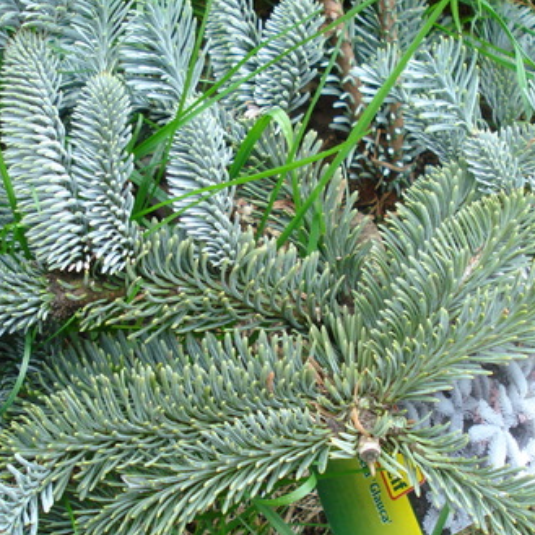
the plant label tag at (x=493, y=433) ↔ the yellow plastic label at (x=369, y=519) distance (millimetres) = 64
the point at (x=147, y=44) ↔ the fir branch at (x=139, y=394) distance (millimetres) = 169
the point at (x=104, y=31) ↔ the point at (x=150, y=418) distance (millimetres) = 184
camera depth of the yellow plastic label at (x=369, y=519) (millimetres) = 501
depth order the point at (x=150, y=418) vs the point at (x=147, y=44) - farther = point at (x=147, y=44)
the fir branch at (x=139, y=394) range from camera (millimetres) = 450
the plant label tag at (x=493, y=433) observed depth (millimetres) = 495
